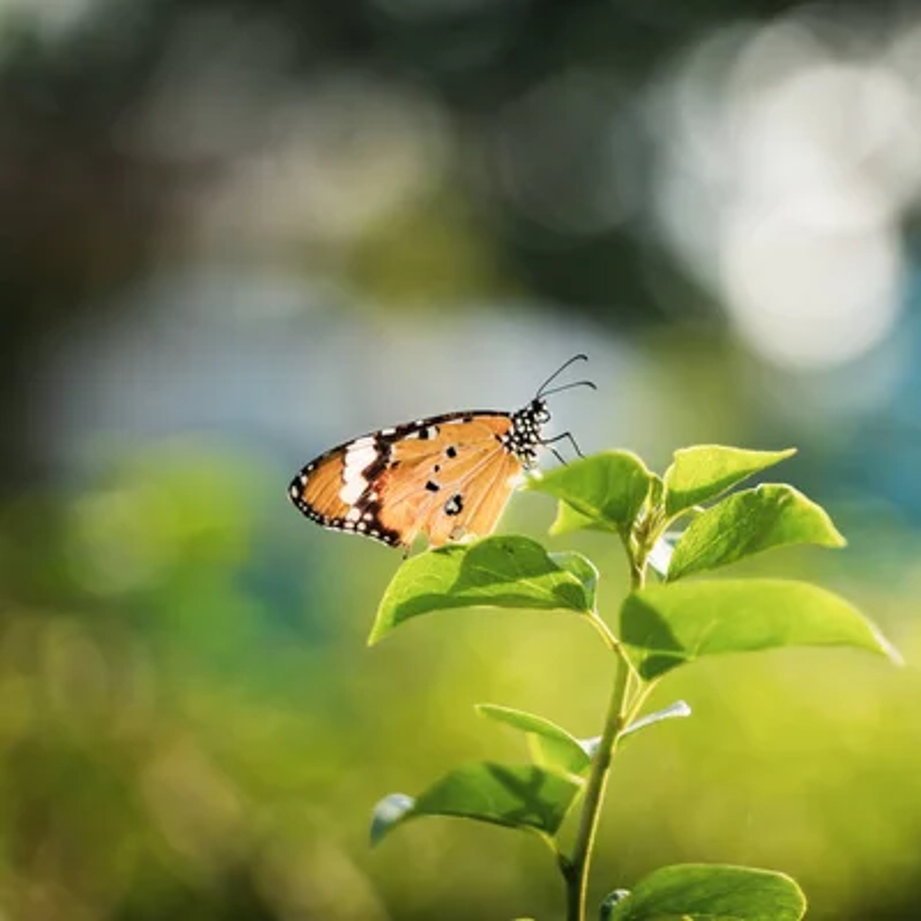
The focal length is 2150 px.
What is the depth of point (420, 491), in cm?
33.4
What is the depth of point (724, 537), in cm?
23.1
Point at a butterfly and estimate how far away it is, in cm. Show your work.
Location: (429, 473)
Endpoints: (298, 510), (592, 387)
Size in pixels = sqrt((592 - 298)^2 + (510 - 387)^2) = 319 px
True size: about 5.0 cm
Distance from the camera = focal length * true size / size in pixels = 2150 * 5.0 / 319 = 33.7 cm
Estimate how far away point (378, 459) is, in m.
0.34
